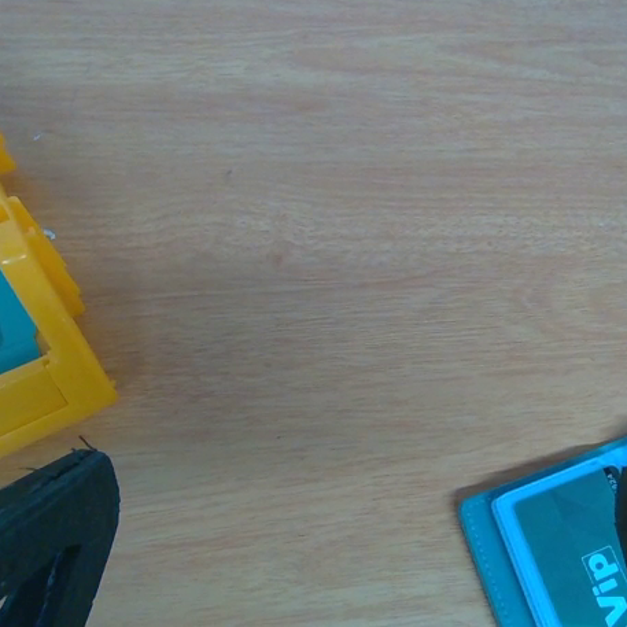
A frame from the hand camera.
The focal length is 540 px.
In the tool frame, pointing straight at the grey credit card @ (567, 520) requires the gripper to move down.
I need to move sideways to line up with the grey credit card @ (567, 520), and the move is 3.2 inches right.
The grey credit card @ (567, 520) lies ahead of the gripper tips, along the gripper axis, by 3.4 inches.
